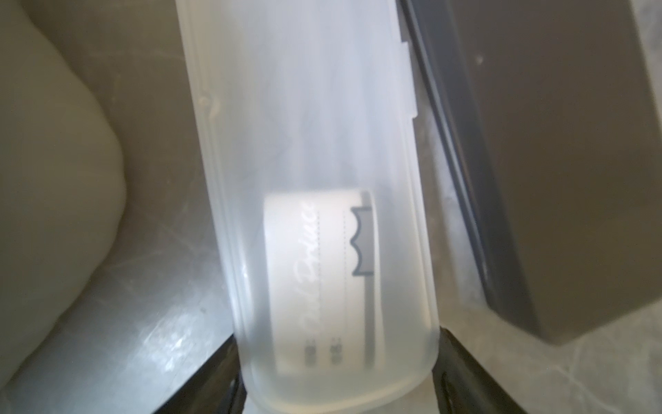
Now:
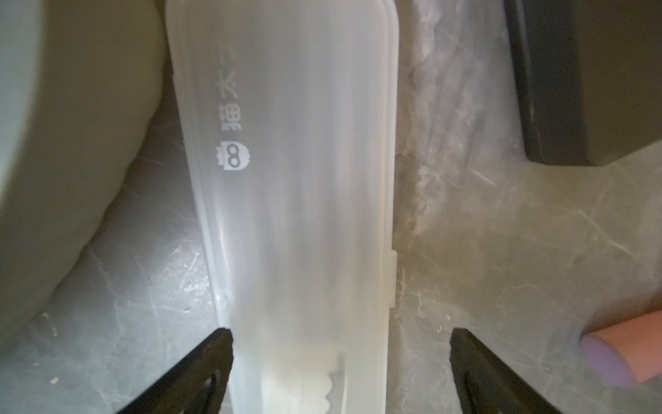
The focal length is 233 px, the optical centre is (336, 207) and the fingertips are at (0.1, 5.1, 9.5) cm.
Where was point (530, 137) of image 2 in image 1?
[487, 291]
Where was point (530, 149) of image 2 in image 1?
[490, 301]
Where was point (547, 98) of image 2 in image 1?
[495, 263]
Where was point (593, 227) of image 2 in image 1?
[576, 386]
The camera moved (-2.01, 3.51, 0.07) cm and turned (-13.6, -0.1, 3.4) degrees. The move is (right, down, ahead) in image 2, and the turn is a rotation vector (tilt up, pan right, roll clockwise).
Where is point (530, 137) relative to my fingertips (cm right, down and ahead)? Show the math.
Same point in image 1: (487, 291)
Lens distortion: small, but non-square pixels can throw off triangulation
Depth ≈ 10.3 cm
Right of the camera ≈ 8.6 cm
Down from the camera ≈ -2.9 cm
Offset = (right, down, depth) - fingertips = (8.6, -2.9, 10.3) - (0.1, 5.1, 9.5) = (8.5, -8.0, 0.8) cm
Between the fingers? no
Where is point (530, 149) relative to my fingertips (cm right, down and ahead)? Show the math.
Same point in image 1: (490, 301)
Lens distortion: small, but non-square pixels can throw off triangulation
Depth ≈ 10.6 cm
Right of the camera = (x - centre x) · depth / focal length = (530 - 336) · 10.6 / 233 = 8.8 cm
Down from the camera = (y - centre y) · depth / focal length = (149 - 207) · 10.6 / 233 = -2.6 cm
Offset = (right, down, depth) - fingertips = (8.8, -2.6, 10.6) - (0.1, 5.1, 9.5) = (8.7, -7.7, 1.1) cm
Between the fingers? no
